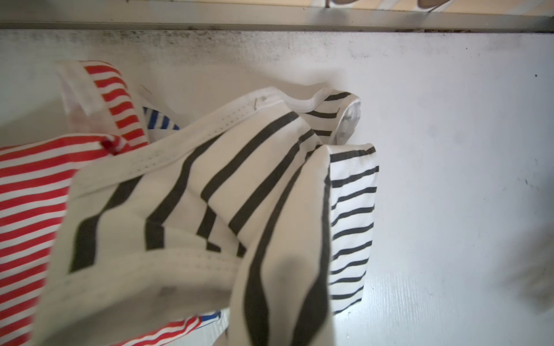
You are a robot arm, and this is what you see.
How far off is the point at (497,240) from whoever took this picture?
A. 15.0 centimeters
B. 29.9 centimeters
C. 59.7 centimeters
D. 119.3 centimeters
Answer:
B
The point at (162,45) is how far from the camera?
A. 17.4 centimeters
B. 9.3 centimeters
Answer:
A
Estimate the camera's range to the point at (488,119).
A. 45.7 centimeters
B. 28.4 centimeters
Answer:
B
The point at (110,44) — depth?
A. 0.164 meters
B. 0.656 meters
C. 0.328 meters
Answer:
A
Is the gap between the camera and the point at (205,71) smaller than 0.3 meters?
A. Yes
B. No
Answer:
A
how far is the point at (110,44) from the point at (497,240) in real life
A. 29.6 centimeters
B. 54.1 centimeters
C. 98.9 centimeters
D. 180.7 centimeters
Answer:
B
